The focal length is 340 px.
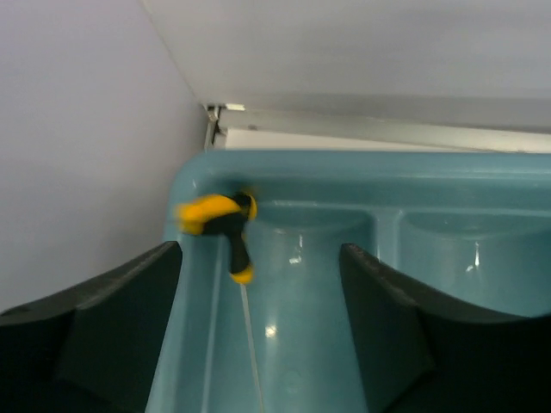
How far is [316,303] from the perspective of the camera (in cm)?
23.5

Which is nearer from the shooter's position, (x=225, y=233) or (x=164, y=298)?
(x=164, y=298)

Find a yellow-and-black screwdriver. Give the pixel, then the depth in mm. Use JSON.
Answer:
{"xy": [214, 219], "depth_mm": 191}

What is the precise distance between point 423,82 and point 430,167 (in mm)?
84

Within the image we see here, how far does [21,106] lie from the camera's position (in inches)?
5.74

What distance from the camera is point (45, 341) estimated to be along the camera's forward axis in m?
0.06

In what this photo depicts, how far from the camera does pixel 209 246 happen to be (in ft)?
0.73

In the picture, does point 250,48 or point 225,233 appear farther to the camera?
point 250,48

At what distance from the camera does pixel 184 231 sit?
19.4 cm

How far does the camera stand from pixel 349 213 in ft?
0.74

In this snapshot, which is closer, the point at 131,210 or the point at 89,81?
the point at 89,81

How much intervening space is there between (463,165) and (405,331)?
146mm

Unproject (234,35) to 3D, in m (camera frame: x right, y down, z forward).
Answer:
(-0.025, -0.117, 0.223)

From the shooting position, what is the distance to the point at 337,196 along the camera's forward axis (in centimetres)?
21.7

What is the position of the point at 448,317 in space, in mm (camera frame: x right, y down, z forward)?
(35, 21, 65)

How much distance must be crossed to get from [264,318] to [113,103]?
0.562 feet

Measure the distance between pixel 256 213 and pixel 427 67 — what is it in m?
0.15

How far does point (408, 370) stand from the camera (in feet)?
0.25
